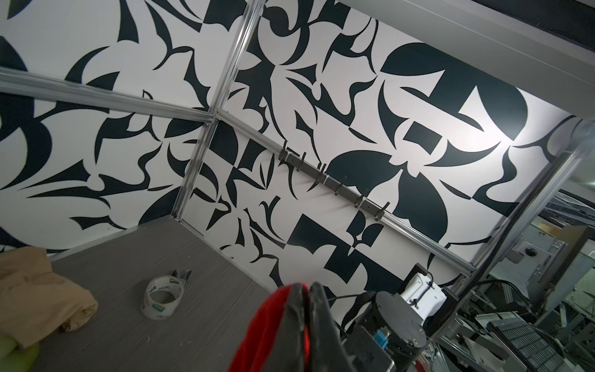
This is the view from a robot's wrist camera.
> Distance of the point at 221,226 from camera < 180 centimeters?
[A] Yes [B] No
A
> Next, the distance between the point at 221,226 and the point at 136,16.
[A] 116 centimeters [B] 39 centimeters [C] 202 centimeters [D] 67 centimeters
D
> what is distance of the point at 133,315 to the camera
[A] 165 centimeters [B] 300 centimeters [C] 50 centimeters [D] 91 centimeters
C
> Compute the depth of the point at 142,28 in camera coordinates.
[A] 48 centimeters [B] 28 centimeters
A
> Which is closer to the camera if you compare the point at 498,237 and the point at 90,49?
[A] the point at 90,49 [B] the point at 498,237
A
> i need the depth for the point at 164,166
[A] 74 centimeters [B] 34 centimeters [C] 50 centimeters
A
